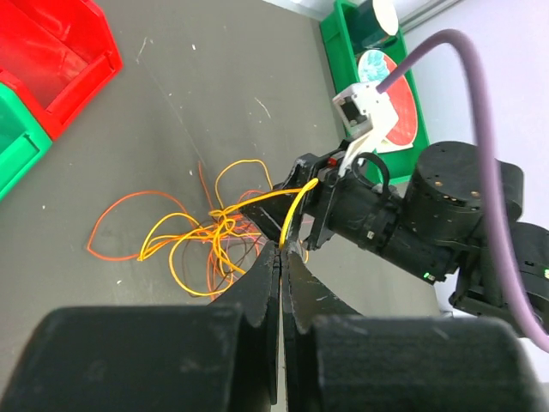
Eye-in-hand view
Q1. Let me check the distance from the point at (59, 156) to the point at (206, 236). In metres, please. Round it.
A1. 0.19 m

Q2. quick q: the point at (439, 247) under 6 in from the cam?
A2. no

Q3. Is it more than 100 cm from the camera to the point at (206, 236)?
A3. no

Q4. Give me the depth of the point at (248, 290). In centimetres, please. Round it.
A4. 9 cm

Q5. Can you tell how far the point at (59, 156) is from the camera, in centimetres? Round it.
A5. 35 cm

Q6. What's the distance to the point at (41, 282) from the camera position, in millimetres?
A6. 321 mm

